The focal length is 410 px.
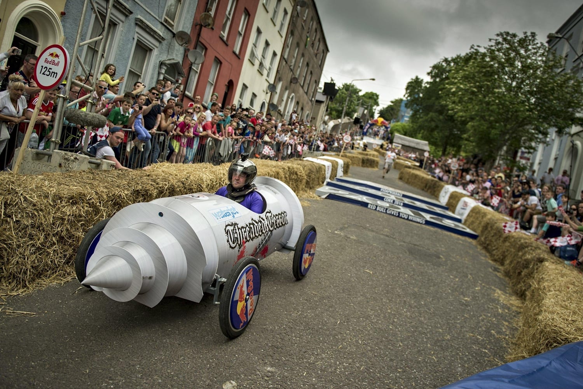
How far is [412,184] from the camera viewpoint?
102ft

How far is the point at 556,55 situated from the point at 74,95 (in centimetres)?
3244

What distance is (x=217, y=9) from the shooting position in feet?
62.6

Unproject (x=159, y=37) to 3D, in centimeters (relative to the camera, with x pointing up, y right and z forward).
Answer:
(588, -495, 1546)

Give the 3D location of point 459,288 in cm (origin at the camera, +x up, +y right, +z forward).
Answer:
(-179, 320, 787)

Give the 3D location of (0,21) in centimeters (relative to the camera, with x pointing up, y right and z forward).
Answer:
(403, -678, 960)

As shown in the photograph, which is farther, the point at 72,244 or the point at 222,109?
the point at 222,109

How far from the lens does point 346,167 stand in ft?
81.6

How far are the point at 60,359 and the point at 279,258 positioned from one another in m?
4.07

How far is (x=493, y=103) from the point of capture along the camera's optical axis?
26.2 m

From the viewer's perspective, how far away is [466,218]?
17.2m

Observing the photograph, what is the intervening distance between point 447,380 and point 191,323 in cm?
279

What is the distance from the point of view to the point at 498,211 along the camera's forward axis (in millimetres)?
18812

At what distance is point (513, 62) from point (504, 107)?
3671 mm

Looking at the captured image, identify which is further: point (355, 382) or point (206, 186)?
point (206, 186)

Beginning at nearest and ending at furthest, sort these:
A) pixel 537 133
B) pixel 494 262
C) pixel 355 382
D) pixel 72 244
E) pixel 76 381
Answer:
pixel 76 381, pixel 355 382, pixel 72 244, pixel 494 262, pixel 537 133

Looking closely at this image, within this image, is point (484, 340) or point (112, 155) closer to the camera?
point (484, 340)

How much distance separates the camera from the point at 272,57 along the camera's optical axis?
30359 millimetres

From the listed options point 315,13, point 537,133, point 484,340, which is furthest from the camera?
point 315,13

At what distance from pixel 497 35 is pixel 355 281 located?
27308 millimetres

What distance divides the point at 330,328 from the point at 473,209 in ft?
44.6

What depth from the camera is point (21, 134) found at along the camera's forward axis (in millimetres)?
6516

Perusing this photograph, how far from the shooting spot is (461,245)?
12.6 meters
